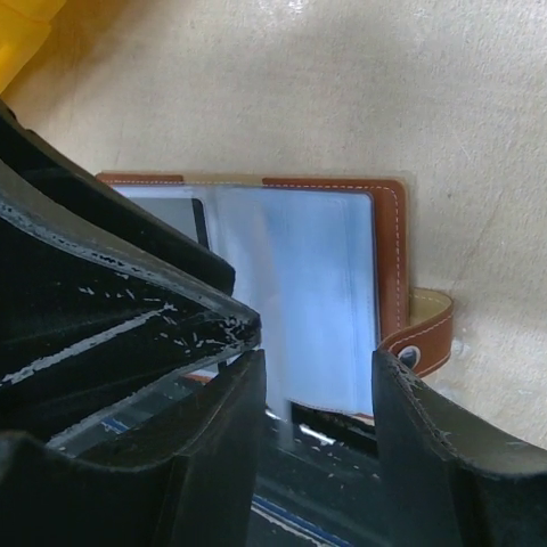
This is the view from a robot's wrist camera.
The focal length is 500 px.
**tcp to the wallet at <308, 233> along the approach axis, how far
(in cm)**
6.2 centimeters

